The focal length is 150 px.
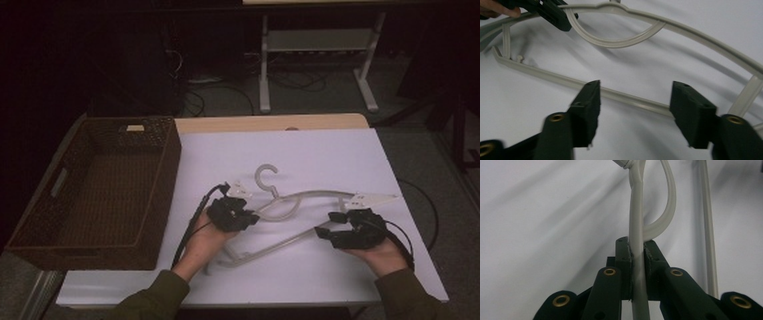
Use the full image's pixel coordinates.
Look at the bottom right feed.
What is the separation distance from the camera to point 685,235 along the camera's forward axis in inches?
6.28

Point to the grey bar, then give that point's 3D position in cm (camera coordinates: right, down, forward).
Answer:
[637,260], at (0.8, 1.1, 7.8)

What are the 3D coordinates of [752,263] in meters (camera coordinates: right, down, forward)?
(0.137, 0.024, 0.151)

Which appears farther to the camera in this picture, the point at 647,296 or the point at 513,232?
the point at 513,232

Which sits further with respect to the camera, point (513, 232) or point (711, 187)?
point (711, 187)

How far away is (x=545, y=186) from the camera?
0.175 metres

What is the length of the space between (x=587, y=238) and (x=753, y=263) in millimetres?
175

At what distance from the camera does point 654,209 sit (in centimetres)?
17.1

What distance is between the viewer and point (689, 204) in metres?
0.178

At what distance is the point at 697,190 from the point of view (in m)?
0.190

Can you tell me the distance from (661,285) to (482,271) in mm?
155

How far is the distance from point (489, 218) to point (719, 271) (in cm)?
24.1

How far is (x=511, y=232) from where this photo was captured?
146 mm

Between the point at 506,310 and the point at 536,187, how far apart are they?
13.3cm

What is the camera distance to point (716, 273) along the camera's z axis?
0.138m

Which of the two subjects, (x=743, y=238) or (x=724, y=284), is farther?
(x=743, y=238)

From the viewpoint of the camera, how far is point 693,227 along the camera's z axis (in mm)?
165

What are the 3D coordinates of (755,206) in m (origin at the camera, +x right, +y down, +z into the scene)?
(0.171, -0.042, 0.184)
